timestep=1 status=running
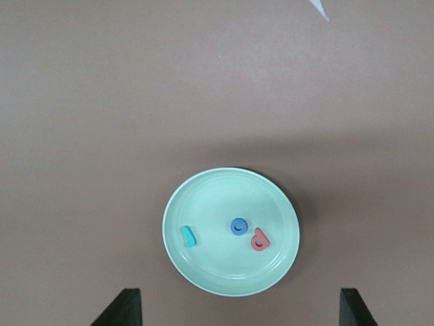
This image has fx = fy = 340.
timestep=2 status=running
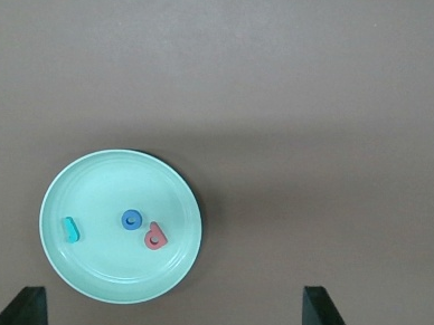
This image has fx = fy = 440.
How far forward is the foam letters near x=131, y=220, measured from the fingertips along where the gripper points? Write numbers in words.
thirty-eight centimetres
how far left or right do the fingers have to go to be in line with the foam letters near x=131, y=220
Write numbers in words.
left by eight centimetres
